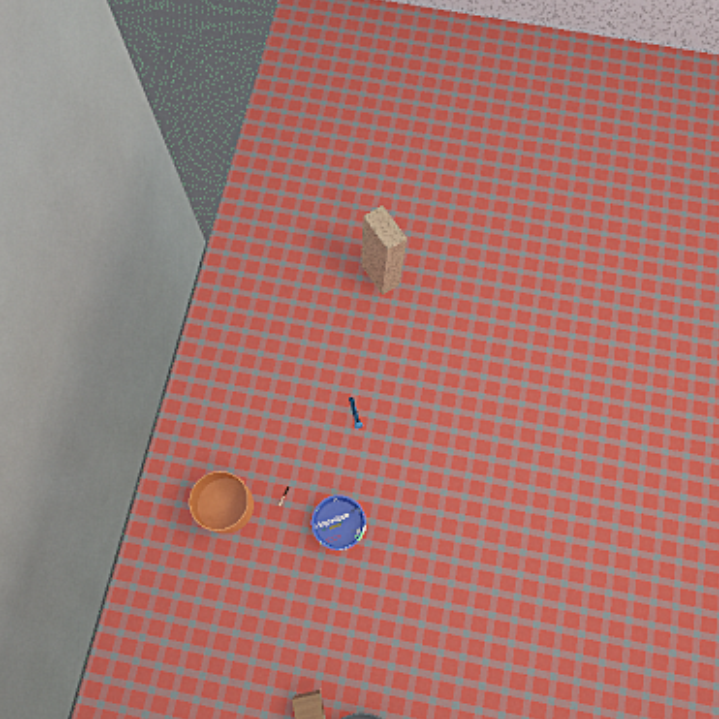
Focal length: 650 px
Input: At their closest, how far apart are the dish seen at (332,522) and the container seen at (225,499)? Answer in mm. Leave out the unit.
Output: 64
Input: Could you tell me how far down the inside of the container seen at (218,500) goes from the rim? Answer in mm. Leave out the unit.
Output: 33
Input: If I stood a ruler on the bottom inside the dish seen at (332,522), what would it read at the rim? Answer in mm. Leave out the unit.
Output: 13
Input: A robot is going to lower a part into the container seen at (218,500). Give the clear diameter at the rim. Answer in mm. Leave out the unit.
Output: 58
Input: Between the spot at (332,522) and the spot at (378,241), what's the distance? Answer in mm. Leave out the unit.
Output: 297
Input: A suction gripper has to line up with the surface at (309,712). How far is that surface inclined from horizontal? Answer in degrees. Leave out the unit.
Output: 0
